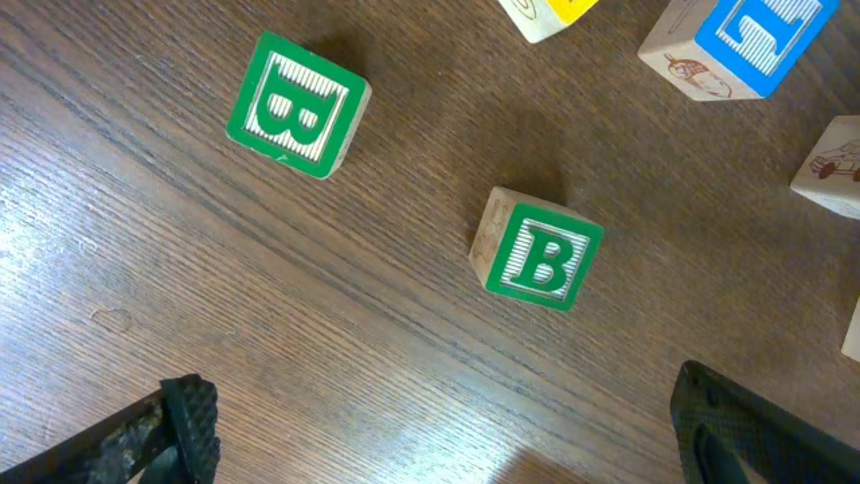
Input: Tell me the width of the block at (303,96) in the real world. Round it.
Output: Around 3 centimeters across.
